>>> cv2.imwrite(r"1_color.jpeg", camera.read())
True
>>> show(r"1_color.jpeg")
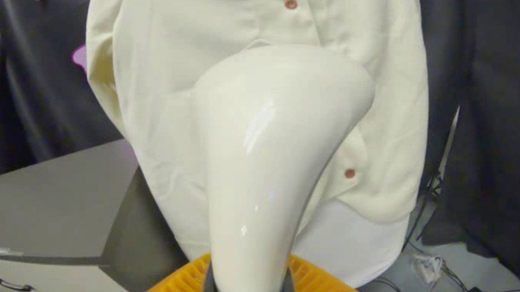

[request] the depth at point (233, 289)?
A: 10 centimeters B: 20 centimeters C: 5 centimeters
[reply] A: 10 centimeters
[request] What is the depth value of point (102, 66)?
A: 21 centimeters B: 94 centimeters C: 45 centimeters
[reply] A: 21 centimeters
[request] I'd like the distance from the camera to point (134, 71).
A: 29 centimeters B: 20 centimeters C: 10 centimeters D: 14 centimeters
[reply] B: 20 centimeters
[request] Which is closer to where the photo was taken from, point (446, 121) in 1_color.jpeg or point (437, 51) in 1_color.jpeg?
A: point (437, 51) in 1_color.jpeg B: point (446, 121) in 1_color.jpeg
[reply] A: point (437, 51) in 1_color.jpeg
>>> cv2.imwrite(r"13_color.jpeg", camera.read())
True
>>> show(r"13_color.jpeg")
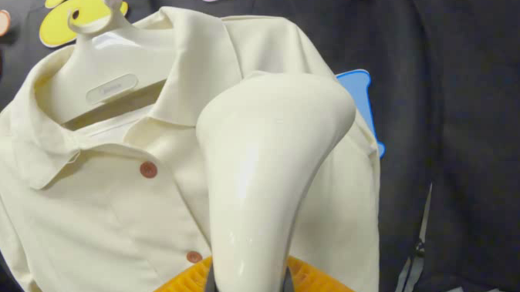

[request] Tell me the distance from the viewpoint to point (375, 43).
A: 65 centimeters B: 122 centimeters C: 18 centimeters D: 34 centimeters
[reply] A: 65 centimeters
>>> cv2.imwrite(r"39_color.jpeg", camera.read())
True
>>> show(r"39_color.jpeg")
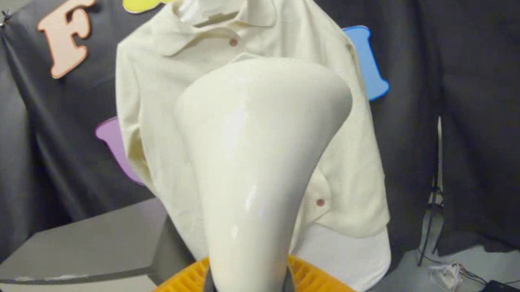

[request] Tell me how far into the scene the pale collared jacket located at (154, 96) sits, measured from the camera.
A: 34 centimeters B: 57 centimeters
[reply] A: 34 centimeters
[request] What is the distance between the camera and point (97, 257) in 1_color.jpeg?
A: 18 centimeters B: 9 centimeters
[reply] A: 18 centimeters
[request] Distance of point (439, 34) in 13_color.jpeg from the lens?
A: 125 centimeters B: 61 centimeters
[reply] B: 61 centimeters
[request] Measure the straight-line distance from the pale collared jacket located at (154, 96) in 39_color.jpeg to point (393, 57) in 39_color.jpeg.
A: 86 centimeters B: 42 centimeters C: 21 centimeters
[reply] A: 86 centimeters
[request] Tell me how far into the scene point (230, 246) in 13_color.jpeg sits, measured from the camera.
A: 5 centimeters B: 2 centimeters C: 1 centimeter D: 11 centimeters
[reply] D: 11 centimeters
